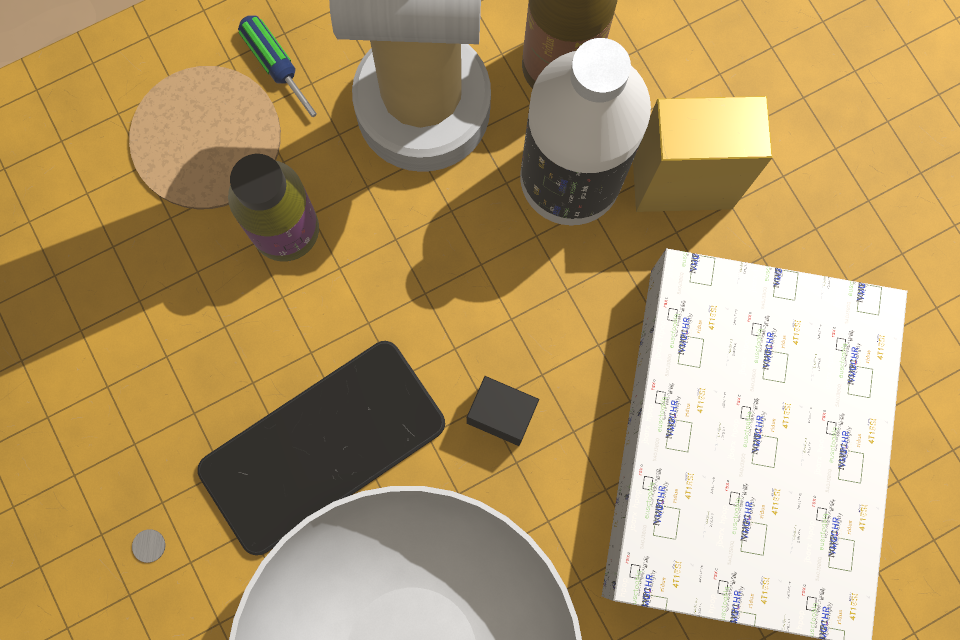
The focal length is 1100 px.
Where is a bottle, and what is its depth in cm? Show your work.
Location: (272, 207)
Endpoints: (239, 223), (305, 190)
Size in the image = √((305 − 239)² + (223 − 190)²) = 74 px
Real size ≈ 4.3 cm
Depth = focal length × real size / size in the image = 1100 × 4.3 / 74 = 63.9 cm
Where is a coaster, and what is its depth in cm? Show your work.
Location: (201, 133)
Endpoints: (148, 185), (256, 84)
Size in the image = √((256 − 148)² + (185 − 84)²) = 148 px
Real size ≈ 9.9 cm
Depth = focal length × real size / size in the image = 1100 × 9.9 / 148 = 73.6 cm
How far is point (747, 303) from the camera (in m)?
0.656
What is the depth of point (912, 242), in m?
0.725
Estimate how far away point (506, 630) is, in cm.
66.2
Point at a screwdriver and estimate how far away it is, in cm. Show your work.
Location: (271, 55)
Endpoints: (244, 17), (314, 116)
Size in the image = √((314 − 244)² + (116 − 17)²) = 121 px
Real size ≈ 8.2 cm
Depth = focal length × real size / size in the image = 1100 × 8.2 / 121 = 74.5 cm
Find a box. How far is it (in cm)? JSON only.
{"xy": [701, 153], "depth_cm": 63.1}
